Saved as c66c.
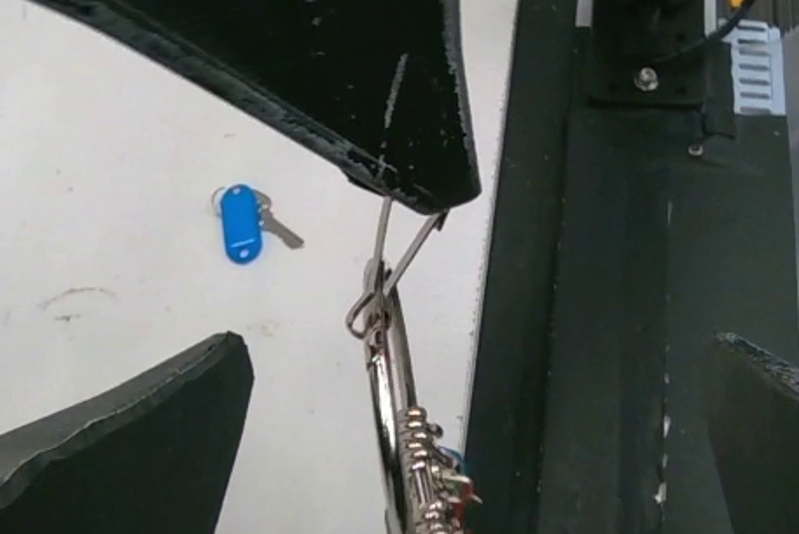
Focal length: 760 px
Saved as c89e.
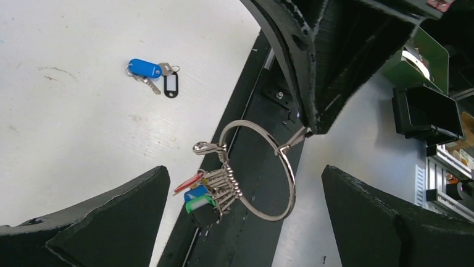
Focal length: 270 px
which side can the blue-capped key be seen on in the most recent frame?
left

